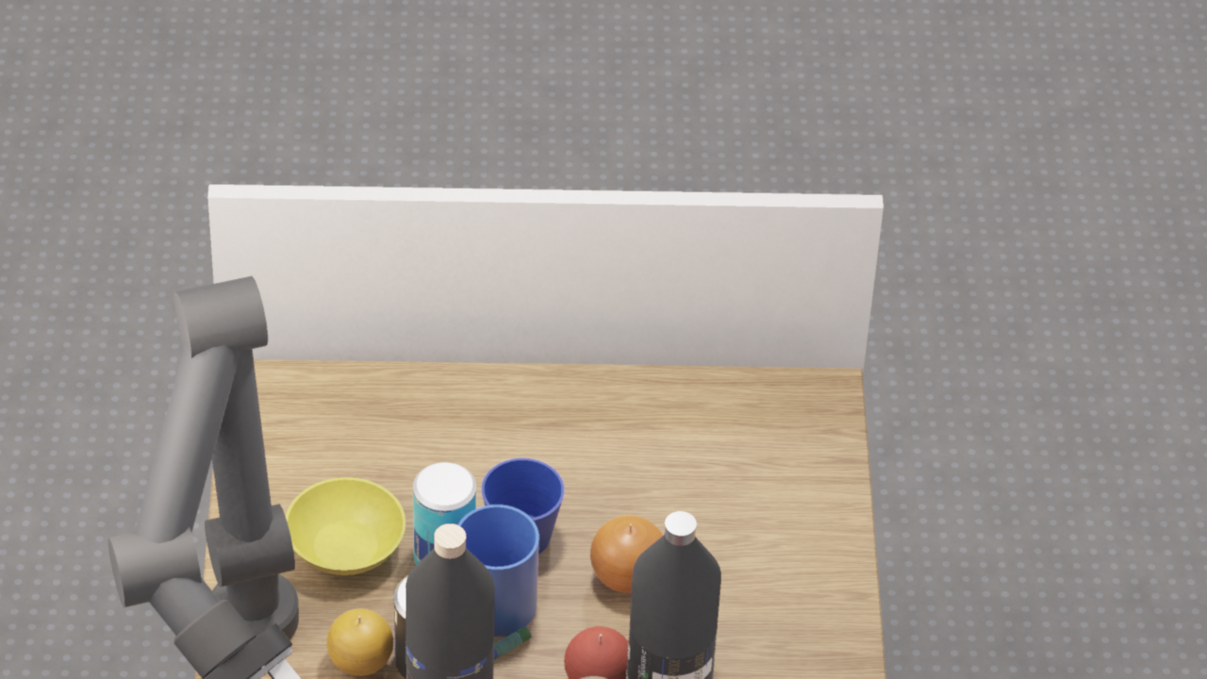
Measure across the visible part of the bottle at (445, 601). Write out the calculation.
True size ≈ 8.6 cm
Opposite edges: (405, 601), (494, 601)
Size in pixels = 494 - 405 = 89 px
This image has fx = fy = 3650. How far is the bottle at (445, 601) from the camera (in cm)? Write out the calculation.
Depth = focal length · true size / size in pixels = 3650 · 8.6 / 89 = 352.7 cm
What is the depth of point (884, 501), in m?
5.184
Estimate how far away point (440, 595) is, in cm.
353.8
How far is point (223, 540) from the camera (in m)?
3.706
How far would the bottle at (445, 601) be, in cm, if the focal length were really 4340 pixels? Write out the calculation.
Depth = focal length · true size / size in pixels = 4340 · 8.6 / 89 = 419.4 cm
